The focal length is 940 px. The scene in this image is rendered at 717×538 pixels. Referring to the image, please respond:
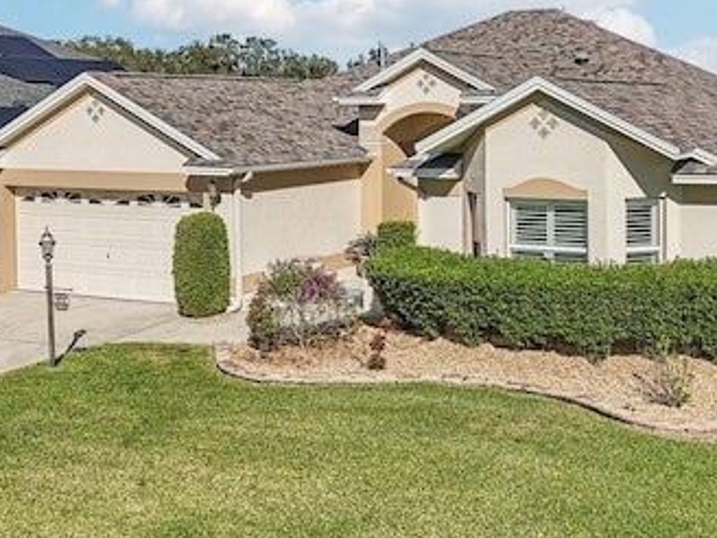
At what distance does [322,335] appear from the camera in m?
15.6

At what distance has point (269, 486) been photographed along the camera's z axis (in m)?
10.2

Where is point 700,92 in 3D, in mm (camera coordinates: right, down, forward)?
(8179, -4200, 21474)

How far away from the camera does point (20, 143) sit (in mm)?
21724

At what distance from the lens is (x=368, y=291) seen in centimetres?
1998

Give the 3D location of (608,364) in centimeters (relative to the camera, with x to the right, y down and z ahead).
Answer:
(370, 140, 1362)

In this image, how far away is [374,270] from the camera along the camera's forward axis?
1566 cm

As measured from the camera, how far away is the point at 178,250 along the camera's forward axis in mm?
18851

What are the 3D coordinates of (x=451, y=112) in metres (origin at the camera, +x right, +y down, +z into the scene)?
(2.19, -3.69, 21.75)

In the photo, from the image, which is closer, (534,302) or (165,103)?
(534,302)

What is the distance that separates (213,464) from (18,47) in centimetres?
2941

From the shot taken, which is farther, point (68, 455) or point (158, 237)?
point (158, 237)

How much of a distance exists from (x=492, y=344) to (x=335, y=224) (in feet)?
28.4

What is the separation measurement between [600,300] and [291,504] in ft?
19.6

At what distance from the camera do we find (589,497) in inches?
373

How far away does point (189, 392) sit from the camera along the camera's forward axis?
13.9 metres

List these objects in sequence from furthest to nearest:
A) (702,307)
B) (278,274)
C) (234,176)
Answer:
(234,176), (278,274), (702,307)

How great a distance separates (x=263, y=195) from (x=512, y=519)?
12.5 meters

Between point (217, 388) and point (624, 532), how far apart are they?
7.01 meters

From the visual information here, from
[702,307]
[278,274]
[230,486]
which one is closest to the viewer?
[230,486]

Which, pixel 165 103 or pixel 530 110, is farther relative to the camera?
pixel 165 103

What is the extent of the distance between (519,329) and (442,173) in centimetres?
394

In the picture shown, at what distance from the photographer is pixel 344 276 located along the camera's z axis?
73.6 ft
